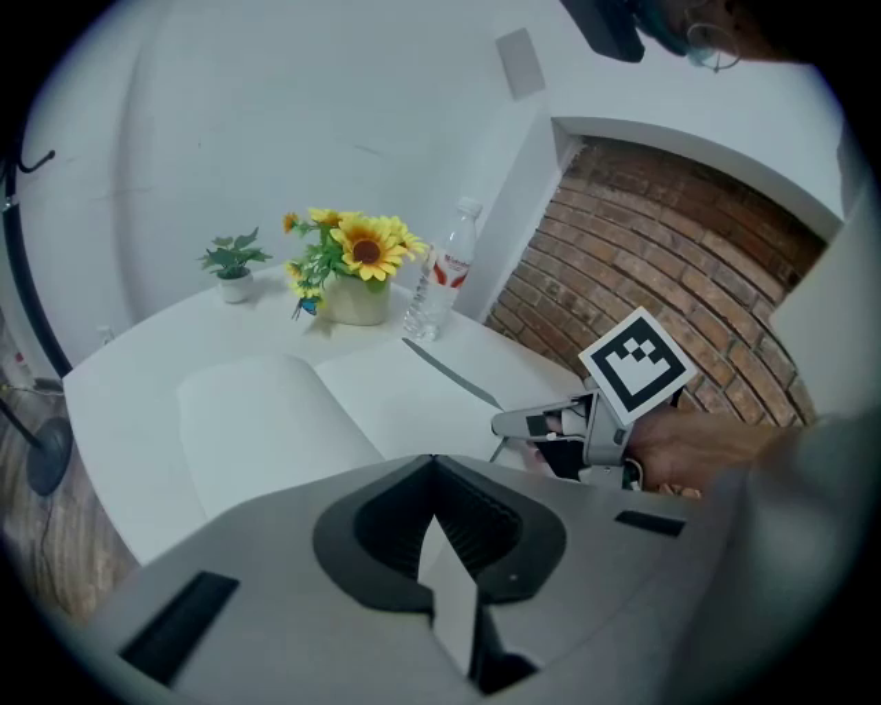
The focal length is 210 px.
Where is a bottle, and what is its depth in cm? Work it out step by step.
Location: (445, 270)
Opposite edges: (426, 261), (464, 278)
Span in the image = √((464 - 426)² + (278 - 261)²) = 42 px
Actual span ≈ 5.8 cm
Depth = focal length · actual span / span in the image = 210 · 5.8 / 42 = 29.0 cm
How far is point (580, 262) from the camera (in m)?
0.521
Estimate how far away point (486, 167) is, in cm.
54.6
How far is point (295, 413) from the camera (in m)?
0.170
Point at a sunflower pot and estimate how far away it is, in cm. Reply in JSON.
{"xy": [355, 302], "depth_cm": 28.8}
